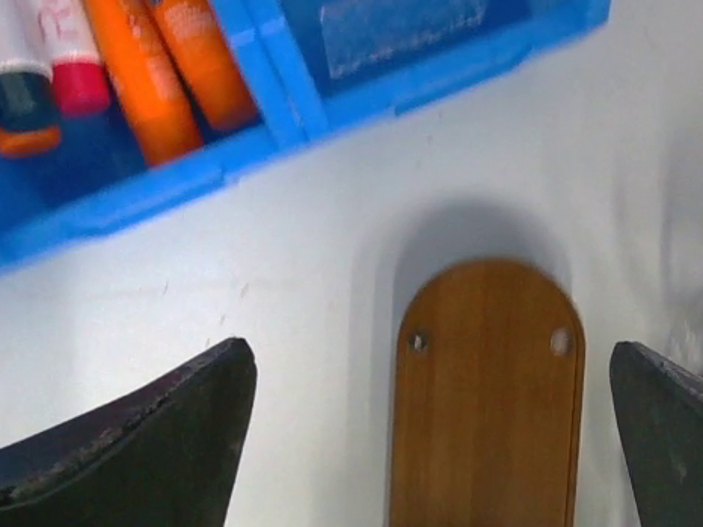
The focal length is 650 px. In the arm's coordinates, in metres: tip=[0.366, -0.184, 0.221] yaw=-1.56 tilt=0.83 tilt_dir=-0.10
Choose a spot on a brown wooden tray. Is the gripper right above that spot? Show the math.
Brown wooden tray: at (486, 444)
Going straight down, the gripper lands at: (388, 296)
Offset right in the image ≈ 0.050 m
Offset up in the image ≈ -0.079 m
Image right, in the arm's axes = (cos(yaw), sin(yaw)) = (cos(-1.56), sin(-1.56)) = (0.011, -1.000)
Image up, in the arm's axes = (-sin(yaw), cos(yaw)) = (1.000, 0.011)
Move = offset right × image right + offset up × image up = 0.050 × (0.011, -1.000) + (-0.079) × (1.000, 0.011) = (-0.078, -0.051) m
New position = tip + move = (0.366, -0.184) + (-0.078, -0.051) = (0.288, -0.235) m
Distance to move = √((-0.078)² + (-0.051)²) = 0.093 m
Lined up (within 0.02 m)? 0.093 ≥ 0.02, so no
